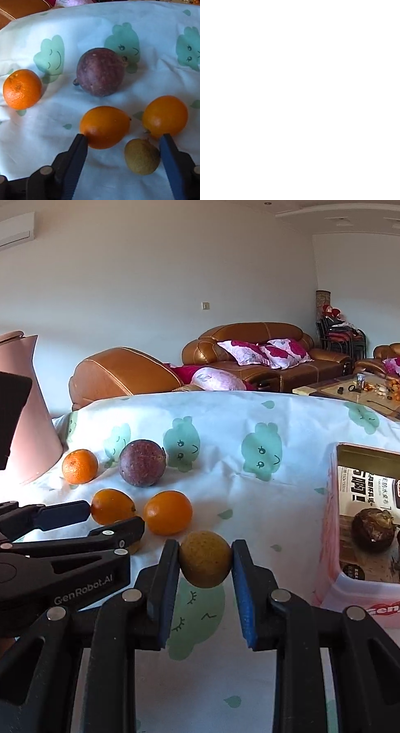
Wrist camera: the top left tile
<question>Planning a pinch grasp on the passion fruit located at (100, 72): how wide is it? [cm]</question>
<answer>4.6 cm</answer>
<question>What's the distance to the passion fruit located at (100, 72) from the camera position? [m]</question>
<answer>0.147 m</answer>
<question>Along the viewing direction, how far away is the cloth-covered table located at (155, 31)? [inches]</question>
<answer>7.9 in</answer>
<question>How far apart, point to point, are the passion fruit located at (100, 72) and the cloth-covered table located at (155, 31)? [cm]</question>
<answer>10.1 cm</answer>
